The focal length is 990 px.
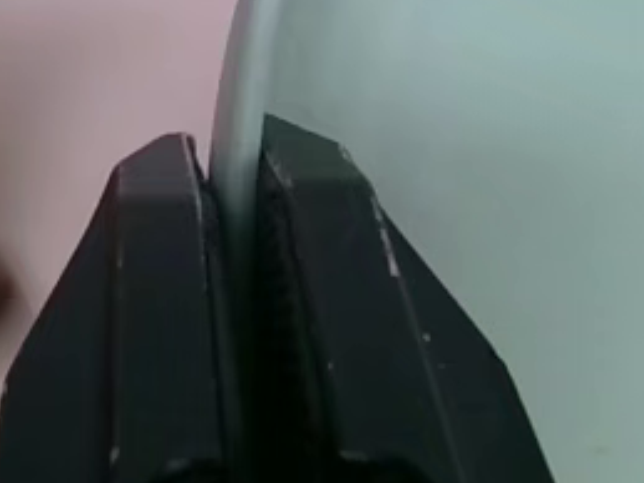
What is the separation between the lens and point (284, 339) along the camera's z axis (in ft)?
0.240

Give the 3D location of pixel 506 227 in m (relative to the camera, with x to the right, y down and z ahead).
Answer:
(0.023, -0.002, 0.134)

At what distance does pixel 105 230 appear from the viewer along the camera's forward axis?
7.6cm

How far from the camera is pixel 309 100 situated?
0.115 metres

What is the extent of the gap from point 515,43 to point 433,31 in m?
0.014

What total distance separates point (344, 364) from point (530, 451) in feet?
0.042

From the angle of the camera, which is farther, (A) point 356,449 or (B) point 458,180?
(B) point 458,180

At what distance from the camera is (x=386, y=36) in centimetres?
12.5

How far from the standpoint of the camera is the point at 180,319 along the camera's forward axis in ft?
0.225

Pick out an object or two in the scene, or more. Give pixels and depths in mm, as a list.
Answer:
- green plate (588, 128): 144 mm

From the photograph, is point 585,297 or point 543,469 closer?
point 543,469

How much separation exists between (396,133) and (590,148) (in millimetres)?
33

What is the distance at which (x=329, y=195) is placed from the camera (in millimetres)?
79

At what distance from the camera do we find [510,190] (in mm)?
136

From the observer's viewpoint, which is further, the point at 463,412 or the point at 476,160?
the point at 476,160

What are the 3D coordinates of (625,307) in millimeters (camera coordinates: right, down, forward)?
(40, 8, 146)

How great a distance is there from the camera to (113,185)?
7.9cm

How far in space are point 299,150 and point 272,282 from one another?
1.3 cm
